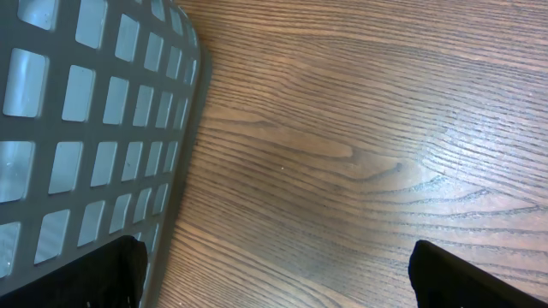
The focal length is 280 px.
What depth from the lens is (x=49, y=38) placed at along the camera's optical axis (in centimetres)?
11.1

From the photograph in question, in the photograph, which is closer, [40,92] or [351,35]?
[40,92]

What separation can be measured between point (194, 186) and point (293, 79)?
0.142 m

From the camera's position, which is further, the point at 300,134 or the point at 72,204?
the point at 300,134

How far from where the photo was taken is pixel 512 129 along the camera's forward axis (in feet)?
0.654

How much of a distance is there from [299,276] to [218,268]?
0.080 meters

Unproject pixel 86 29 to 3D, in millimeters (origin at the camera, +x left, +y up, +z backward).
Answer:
(86, 57, -125)

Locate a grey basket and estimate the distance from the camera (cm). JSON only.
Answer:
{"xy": [86, 128], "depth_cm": 13.8}

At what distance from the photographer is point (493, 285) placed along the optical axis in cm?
6.4

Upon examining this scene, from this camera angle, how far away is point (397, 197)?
22.3cm

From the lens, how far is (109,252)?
0.080 metres

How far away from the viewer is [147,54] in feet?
0.545

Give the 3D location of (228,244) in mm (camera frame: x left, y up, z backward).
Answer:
(45, -87, -268)

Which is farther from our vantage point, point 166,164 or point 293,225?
point 293,225

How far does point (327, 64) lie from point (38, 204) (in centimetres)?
21.5

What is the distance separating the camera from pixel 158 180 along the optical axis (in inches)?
8.48

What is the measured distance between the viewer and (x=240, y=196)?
0.865ft

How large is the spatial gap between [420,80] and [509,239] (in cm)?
13.4
